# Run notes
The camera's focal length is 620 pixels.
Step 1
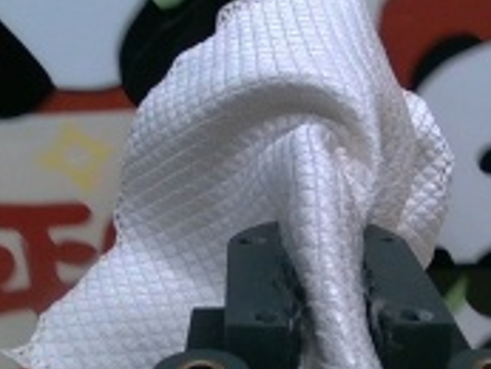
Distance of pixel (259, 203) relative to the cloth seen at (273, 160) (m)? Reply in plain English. About 0.010 m apart.
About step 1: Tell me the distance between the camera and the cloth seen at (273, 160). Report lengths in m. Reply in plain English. Roughly 0.100 m from the viewpoint.
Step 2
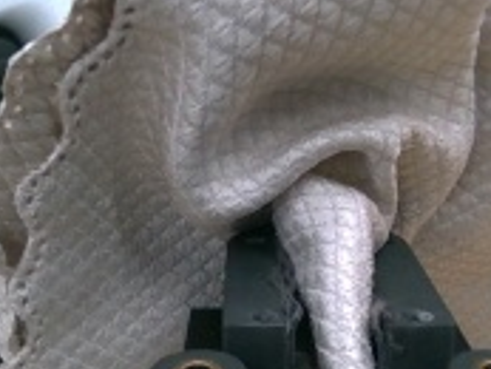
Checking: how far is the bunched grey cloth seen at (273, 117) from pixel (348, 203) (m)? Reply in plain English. Straight line: 0.016 m.
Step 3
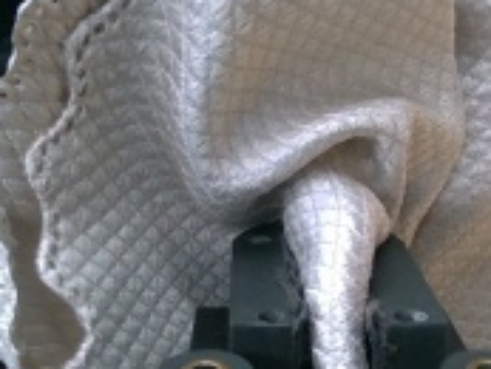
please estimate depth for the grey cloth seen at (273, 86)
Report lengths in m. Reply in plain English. Roughly 0.094 m.
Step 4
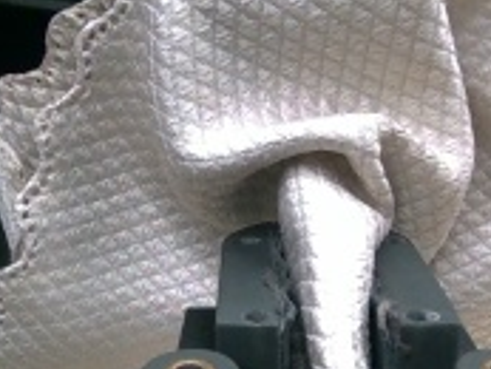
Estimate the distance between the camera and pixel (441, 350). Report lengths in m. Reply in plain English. 0.074 m from the camera.
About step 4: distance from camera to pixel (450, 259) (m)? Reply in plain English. Somewhere near 0.120 m.
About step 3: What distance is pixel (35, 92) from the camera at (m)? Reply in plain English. 0.092 m or so.
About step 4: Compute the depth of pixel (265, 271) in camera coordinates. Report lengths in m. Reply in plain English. Somewhere near 0.089 m.
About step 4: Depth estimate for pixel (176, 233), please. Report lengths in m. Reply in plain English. Pixel (176, 233) sits about 0.113 m away.
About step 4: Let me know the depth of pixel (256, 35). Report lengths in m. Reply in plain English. Its depth is about 0.098 m.
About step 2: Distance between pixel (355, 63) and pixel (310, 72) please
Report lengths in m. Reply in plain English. approx 0.007 m
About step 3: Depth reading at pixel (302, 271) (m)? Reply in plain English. About 0.087 m.
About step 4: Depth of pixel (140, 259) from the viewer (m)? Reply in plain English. 0.115 m, roughly.
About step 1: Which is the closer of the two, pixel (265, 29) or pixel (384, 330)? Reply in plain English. Pixel (384, 330), by the look of it.
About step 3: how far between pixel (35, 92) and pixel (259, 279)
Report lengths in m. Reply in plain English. Estimated: 0.042 m.
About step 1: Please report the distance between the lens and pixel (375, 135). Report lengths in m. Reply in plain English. Maybe 0.103 m.
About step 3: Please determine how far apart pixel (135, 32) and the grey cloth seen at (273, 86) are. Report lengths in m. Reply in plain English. Estimated: 0.021 m.
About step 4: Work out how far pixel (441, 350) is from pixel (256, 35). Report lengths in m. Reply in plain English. 0.055 m or so.
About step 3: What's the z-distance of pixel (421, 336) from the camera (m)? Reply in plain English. Estimated at 0.075 m.
